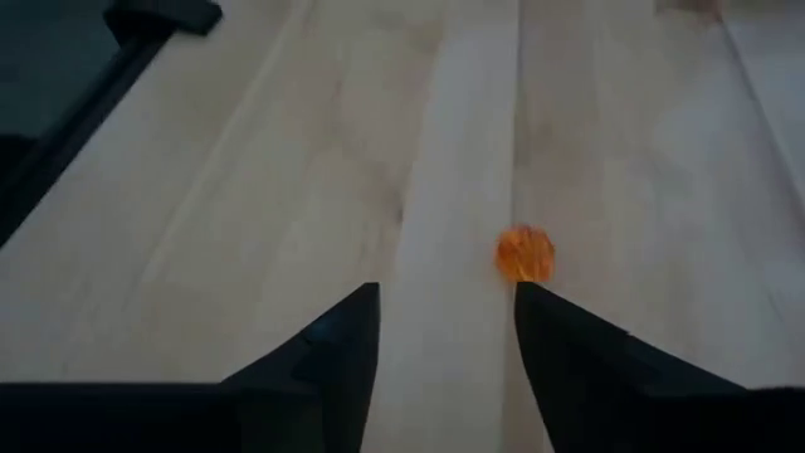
The distance from the fingertips to the decoration is 6.3 cm.
